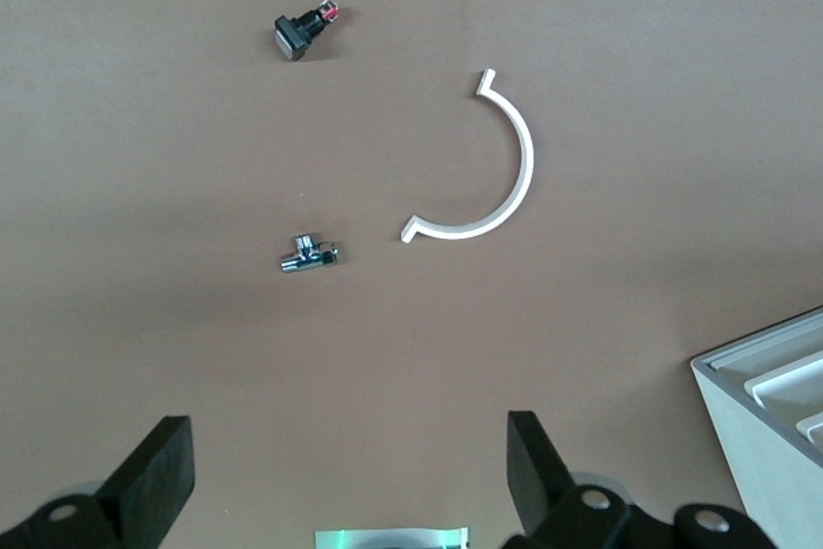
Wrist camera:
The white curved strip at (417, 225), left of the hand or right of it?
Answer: Right.
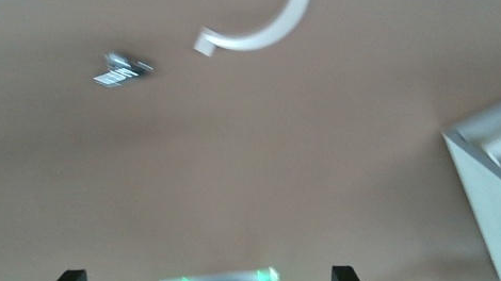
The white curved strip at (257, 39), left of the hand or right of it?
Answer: Right.
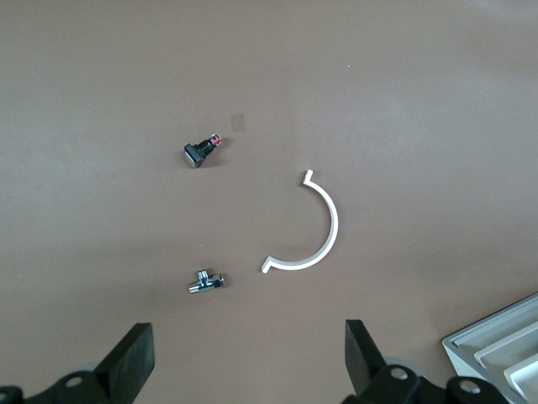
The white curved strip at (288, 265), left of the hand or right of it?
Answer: Right.
